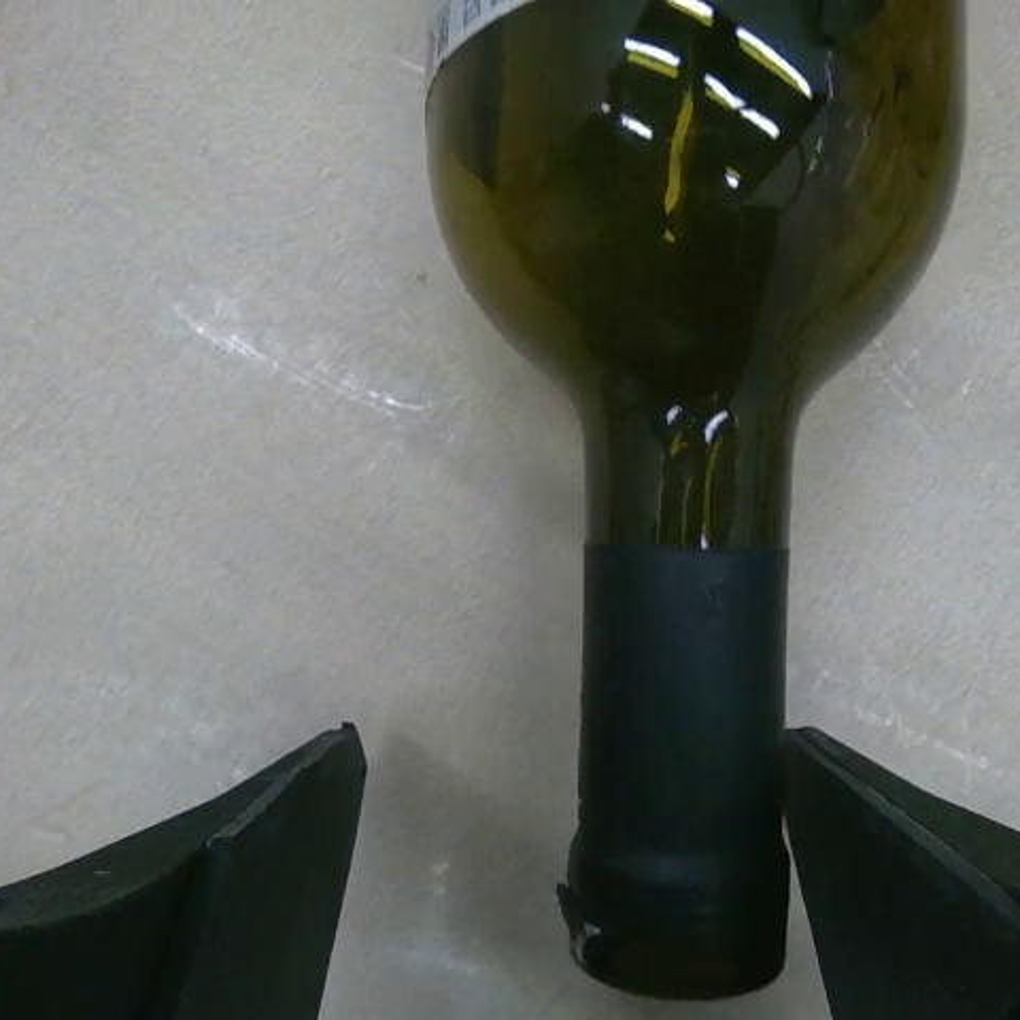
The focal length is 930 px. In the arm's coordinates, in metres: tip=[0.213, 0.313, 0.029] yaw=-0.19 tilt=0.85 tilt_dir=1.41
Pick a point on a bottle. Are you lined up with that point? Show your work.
Bottle: pixel (691, 149)
Going straight down, the gripper lands at: (571, 749)
Error right in the image ≈ 0.016 m
Error up in the image ≈ 0.076 m
Image right, in the arm's axes = (cos(yaw), sin(yaw)) = (cos(-0.19), sin(-0.19)) = (0.982, -0.189)
Image up, in the arm's axes = (-sin(yaw), cos(yaw)) = (0.189, 0.982)
Move = error right × image right + error up × image up = 0.016 × (0.982, -0.189) + 0.076 × (0.189, 0.982) = (0.030, 0.072) m
New position = tip + move = (0.213, 0.313) + (0.030, 0.072) = (0.243, 0.385) m
Distance to move = √(0.030² + 0.072²) = 0.078 m
Lined up (within 0.02 m)? 0.078 ≥ 0.02, so no
